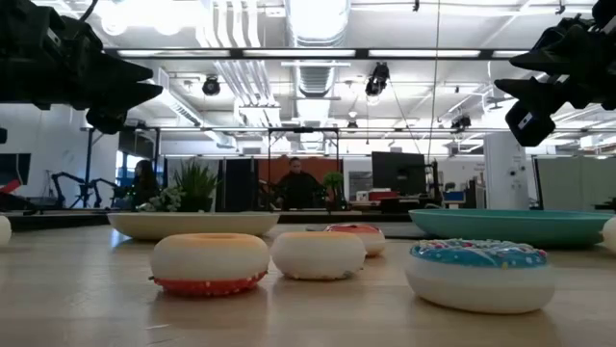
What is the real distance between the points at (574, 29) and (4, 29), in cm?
65.0
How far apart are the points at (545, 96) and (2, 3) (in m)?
0.652
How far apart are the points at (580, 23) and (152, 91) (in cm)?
53.4
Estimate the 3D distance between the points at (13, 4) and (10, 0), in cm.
0.5
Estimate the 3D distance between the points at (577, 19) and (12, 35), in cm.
67.5
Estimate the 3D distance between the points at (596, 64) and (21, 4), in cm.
65.8
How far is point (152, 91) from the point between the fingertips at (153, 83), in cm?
1.7
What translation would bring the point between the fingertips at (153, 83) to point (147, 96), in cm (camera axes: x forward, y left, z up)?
1.2, 1.3, -1.5
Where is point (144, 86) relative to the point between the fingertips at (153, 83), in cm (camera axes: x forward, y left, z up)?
1.5, 1.9, 0.0
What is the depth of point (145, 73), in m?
0.388
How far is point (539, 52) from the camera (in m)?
0.341
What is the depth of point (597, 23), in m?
0.362
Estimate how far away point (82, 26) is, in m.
0.396
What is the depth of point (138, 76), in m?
0.384
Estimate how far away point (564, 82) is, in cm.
36.4
